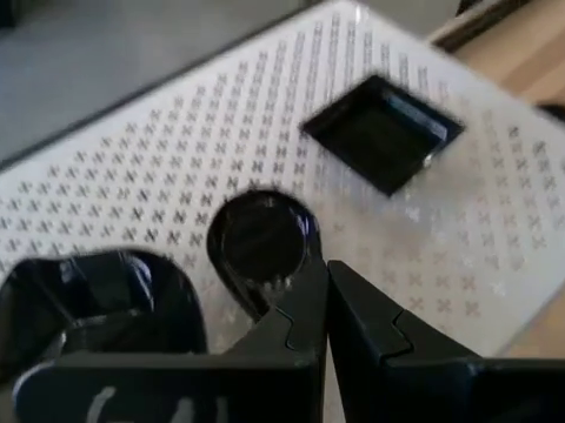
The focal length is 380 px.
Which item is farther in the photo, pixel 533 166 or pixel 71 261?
pixel 533 166

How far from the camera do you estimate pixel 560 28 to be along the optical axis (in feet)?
1.581

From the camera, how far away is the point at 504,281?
161 mm

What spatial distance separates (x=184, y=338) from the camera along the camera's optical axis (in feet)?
0.479

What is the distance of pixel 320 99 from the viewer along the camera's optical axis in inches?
9.03

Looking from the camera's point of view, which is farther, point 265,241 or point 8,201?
point 8,201

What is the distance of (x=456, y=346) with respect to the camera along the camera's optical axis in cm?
6.1

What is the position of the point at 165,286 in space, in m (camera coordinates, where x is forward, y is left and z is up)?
(0.156, 0.047, -0.030)

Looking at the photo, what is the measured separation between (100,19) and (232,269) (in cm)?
242.7

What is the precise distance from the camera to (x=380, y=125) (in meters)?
0.205

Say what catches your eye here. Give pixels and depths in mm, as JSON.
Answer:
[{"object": "larger glossy black dish", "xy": [82, 311], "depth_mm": 159}, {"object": "square glossy black dish", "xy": [385, 127], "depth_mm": 204}, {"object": "small round glossy black dish", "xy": [259, 239], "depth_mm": 170}]

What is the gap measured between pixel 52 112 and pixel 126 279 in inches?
75.24

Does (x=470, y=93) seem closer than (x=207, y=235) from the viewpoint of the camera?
No

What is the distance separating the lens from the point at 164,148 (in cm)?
22.0

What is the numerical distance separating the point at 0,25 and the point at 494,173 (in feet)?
8.850

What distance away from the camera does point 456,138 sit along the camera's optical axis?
193mm

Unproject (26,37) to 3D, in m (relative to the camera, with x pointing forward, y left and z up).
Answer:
(2.062, 1.358, 0.928)

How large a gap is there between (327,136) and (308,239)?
0.060 m
